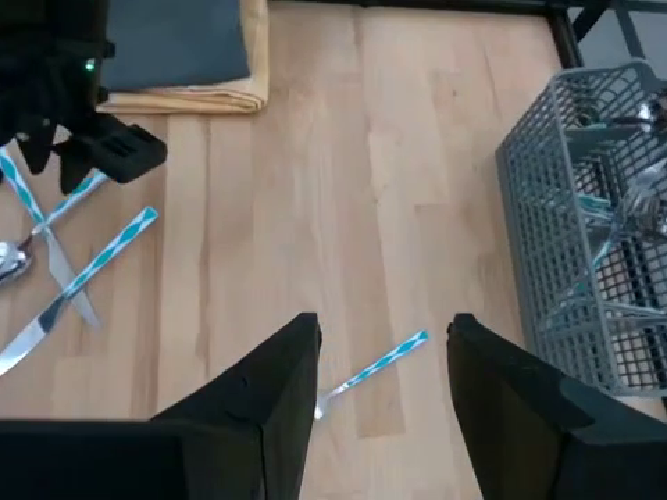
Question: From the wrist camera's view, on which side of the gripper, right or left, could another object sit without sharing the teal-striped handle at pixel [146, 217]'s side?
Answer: right

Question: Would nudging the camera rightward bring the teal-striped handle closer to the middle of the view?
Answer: no

